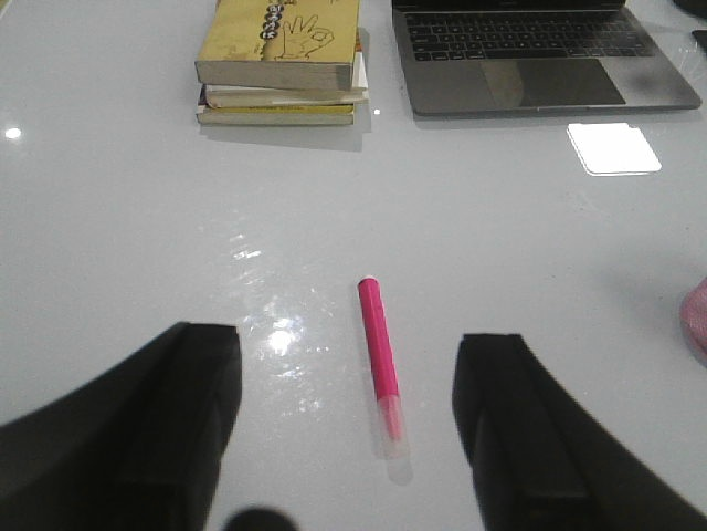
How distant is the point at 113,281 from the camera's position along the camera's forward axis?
1.356 ft

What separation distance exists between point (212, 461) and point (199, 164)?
0.440 meters

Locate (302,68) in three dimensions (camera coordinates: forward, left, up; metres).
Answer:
(0.500, 0.048, 0.159)

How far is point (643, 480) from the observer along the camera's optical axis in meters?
0.072

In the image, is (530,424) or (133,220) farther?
(133,220)

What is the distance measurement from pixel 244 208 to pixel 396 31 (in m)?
0.318

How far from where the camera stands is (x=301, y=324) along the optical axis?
394 mm

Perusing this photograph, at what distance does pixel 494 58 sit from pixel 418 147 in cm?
17.2

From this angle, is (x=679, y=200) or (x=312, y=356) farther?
(x=679, y=200)

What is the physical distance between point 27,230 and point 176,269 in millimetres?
132

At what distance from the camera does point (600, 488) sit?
71 mm

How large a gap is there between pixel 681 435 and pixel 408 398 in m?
0.175

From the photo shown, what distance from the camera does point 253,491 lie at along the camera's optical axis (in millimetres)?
321

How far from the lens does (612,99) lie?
1.862 feet

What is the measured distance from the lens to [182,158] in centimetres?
50.5

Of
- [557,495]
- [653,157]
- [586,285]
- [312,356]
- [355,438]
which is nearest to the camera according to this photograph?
[557,495]

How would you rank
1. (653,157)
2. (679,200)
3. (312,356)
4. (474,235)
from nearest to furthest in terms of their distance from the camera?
1. (312,356)
2. (474,235)
3. (679,200)
4. (653,157)

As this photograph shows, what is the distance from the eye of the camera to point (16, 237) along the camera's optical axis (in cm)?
43.8

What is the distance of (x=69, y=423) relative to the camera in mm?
75

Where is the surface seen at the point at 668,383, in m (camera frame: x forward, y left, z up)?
(0.373, -0.214, -0.097)

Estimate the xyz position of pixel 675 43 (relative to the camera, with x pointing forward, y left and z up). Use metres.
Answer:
(0.661, -0.389, 0.238)

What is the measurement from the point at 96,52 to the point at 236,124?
21.0 centimetres

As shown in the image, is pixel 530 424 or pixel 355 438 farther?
pixel 355 438
